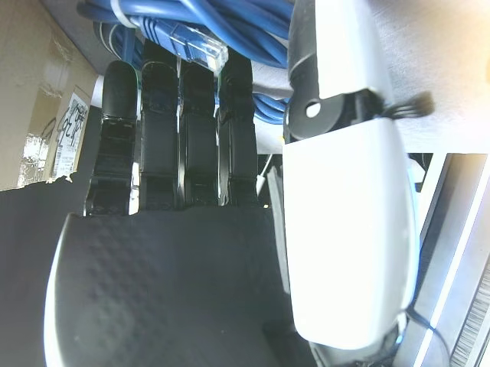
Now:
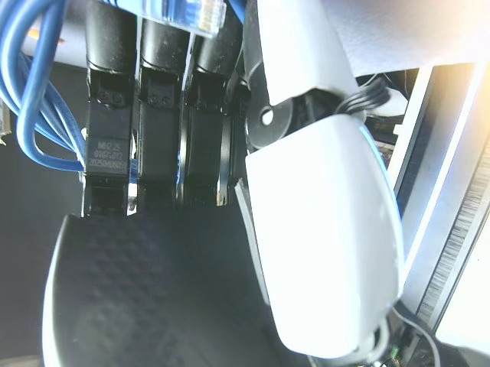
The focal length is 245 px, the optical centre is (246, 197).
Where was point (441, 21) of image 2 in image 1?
[454, 127]
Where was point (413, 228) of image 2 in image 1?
[434, 296]
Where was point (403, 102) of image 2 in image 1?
[421, 172]
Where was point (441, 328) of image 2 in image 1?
out of view
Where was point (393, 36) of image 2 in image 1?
[414, 132]
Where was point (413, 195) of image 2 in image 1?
[433, 263]
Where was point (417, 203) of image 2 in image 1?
[437, 272]
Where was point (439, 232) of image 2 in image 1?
[459, 303]
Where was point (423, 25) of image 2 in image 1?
[440, 128]
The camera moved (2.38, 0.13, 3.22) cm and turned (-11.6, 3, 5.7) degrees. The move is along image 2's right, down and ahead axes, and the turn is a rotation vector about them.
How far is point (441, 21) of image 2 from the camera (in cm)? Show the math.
Match in image 1: (454, 127)
Lens distortion: too large to triangulate
Estimated depth ≈ 12.7 cm
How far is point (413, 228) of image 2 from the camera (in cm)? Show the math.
Match in image 1: (434, 296)
Lens distortion: too large to triangulate
Estimated depth ≈ 37.7 cm
